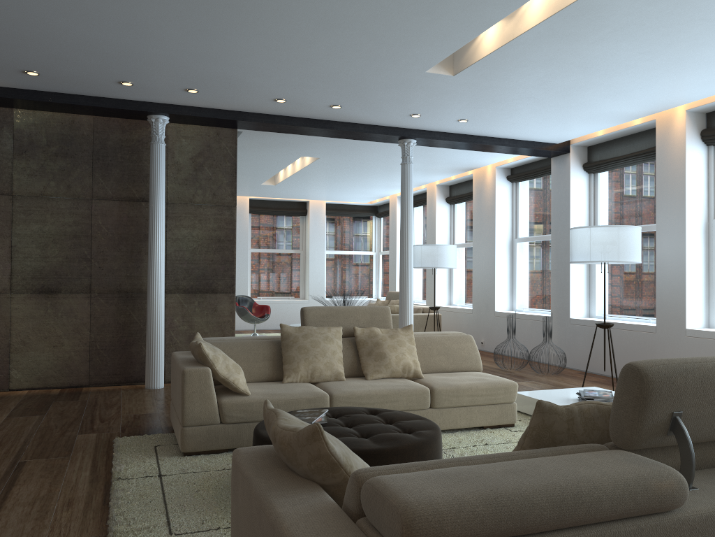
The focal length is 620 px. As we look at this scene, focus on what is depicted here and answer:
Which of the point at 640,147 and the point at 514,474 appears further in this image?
the point at 640,147

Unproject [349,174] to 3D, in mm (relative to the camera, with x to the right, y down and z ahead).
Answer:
(-140, -1638, 10798)

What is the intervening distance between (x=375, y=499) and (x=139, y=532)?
72.3 inches

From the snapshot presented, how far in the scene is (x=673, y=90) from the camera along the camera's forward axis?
5.92m

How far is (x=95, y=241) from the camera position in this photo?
6.63m

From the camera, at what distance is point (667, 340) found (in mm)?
6783

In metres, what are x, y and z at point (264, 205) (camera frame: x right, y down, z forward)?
(-2.15, -1.45, 14.42)

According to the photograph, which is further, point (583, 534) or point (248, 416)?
point (248, 416)

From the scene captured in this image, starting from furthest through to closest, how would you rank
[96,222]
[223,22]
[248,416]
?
[96,222] → [223,22] → [248,416]

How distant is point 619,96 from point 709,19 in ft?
6.02

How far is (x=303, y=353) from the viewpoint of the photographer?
185 inches

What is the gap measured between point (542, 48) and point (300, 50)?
192 cm

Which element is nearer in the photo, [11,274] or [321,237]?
[11,274]

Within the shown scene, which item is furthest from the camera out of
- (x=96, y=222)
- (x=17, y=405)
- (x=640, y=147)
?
(x=640, y=147)

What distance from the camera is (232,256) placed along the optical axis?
7143 millimetres

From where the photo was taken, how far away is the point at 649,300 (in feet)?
24.4

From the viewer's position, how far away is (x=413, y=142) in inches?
301

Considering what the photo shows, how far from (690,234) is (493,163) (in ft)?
12.9

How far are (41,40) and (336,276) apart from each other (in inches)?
419

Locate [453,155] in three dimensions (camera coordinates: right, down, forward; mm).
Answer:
(1409, -1655, 9088)

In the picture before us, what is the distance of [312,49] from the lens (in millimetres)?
4927

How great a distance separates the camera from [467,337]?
5463 mm

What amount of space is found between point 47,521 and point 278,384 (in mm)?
1878
